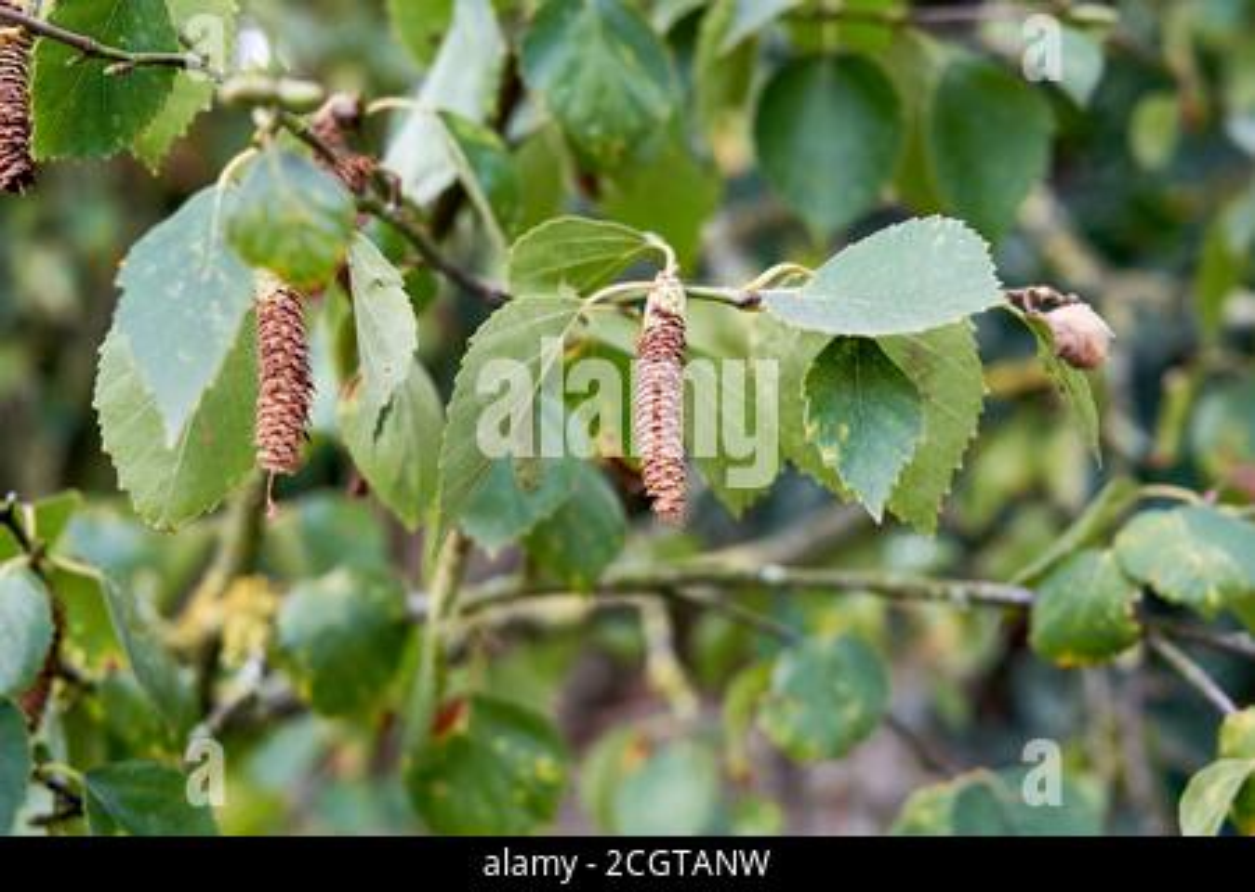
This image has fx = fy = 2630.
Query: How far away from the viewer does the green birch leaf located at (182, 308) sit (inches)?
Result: About 13.7 in from the camera.
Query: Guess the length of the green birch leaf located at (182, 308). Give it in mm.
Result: I make the green birch leaf located at (182, 308) about 34 mm.
